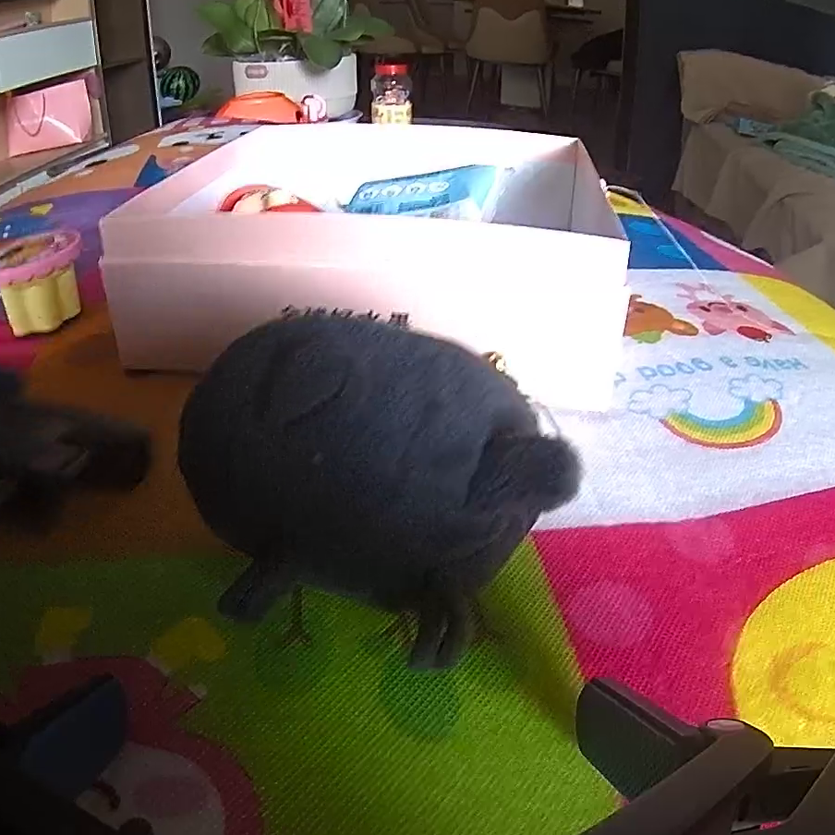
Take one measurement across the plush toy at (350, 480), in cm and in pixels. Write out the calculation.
Real span ~ 8.0 cm
Endpoints: (179, 434), (529, 529)
Apparent span = sqrt((529 - 179)**2 + (529 - 434)**2) = 363 px
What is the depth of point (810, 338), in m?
0.28
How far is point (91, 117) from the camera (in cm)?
214.4
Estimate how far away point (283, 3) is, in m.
1.05
